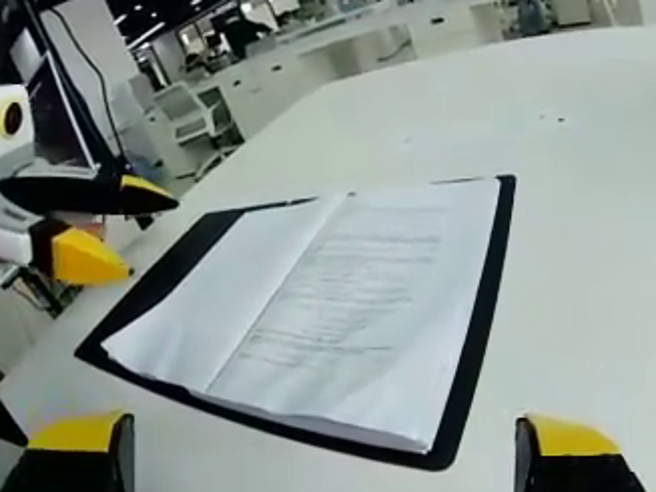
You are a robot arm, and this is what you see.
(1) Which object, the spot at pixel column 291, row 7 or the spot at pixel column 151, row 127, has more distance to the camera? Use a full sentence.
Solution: Of the spot at pixel column 291, row 7 and the spot at pixel column 151, row 127, the more remote from the camera is the spot at pixel column 291, row 7.
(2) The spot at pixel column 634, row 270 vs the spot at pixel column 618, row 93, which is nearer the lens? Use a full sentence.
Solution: Out of the spot at pixel column 634, row 270 and the spot at pixel column 618, row 93, closest to the camera is the spot at pixel column 634, row 270.
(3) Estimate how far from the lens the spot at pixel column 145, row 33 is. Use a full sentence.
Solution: The image puts the spot at pixel column 145, row 33 at a depth of 4.832 m.
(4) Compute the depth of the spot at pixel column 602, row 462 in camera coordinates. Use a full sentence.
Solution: The depth at the spot at pixel column 602, row 462 is 0.094 m.
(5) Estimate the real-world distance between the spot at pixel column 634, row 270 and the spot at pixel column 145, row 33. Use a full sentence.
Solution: Between the spot at pixel column 634, row 270 and the spot at pixel column 145, row 33, the distance is 6.038 m.
